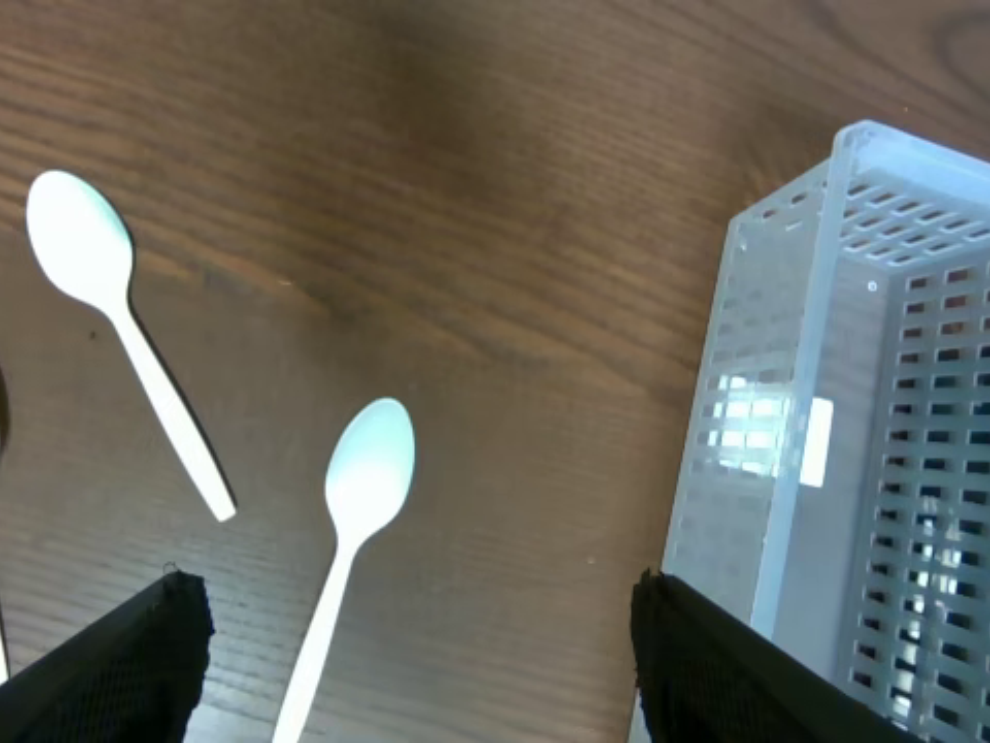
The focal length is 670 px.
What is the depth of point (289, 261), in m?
0.31
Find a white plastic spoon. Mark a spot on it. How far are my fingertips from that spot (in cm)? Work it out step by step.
Where the fingertips would meet: at (406, 610), depth ≈ 9.5 cm
White plastic spoon: at (75, 228), depth ≈ 28.8 cm
Forward = object depth - fingertip depth = 28.8 - 9.5 = 19.3 cm
Right of the fingertips ≈ -14.5 cm
Down from the fingertips ≈ -9.6 cm
Straight-line distance = √(forward² + right² + down²) = √(19.3² + (-14.5)² + (-9.6)²) = 26.0 cm
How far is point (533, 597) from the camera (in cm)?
31.6
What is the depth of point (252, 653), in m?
0.29
